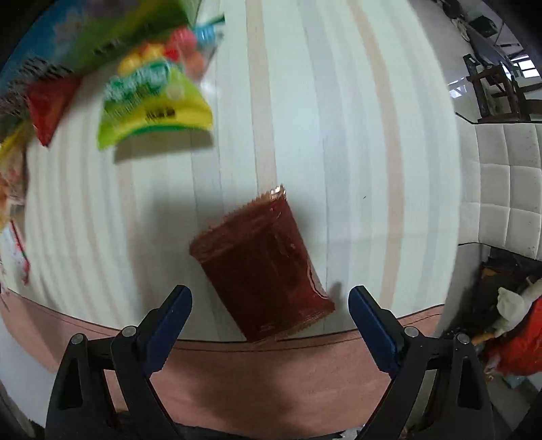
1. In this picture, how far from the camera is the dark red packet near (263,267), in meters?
The depth is 0.119 meters.
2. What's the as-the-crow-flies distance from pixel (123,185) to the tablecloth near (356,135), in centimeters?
Approximately 14.5 centimeters.
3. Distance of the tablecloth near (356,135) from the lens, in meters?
Estimated at 0.104 meters.
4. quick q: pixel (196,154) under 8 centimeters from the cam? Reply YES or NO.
NO.
